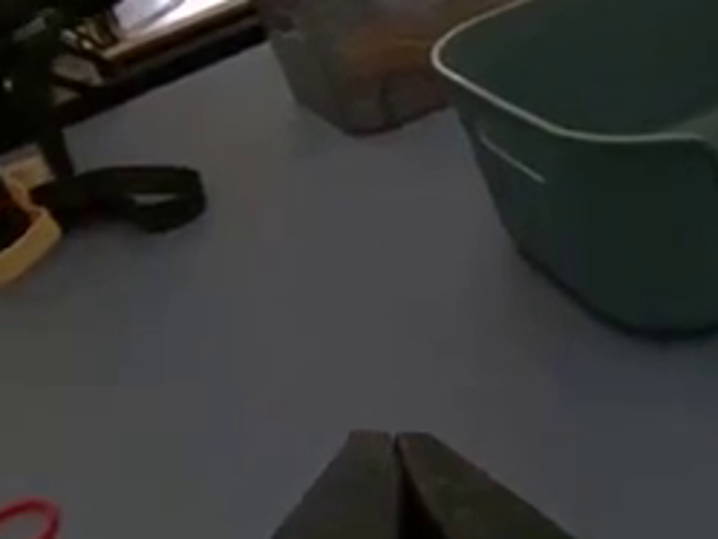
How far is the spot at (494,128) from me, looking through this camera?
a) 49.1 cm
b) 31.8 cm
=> b
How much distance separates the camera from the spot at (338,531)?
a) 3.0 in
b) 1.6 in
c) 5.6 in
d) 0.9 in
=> a
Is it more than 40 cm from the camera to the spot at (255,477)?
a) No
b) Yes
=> a
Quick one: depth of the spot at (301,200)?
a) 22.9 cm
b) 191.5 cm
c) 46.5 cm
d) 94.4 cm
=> c
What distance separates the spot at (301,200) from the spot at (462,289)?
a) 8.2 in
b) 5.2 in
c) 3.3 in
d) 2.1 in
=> b
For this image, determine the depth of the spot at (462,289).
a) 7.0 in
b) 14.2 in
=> b
